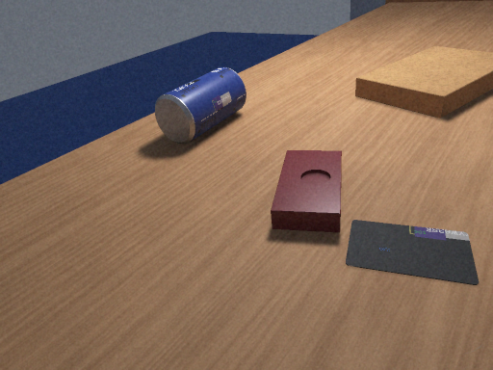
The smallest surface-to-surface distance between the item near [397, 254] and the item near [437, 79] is 21.9 centimeters.
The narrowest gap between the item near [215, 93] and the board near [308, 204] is 12.5 centimeters.
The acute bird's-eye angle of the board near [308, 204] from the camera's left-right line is 77°.
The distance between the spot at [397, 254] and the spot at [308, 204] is 7.7 centimeters.
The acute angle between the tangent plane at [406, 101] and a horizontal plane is 90°.
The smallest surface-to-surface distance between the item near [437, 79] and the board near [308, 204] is 16.8 centimeters.
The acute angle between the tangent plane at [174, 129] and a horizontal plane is 90°.
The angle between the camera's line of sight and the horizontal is 33°.
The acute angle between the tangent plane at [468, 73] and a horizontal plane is 0°.
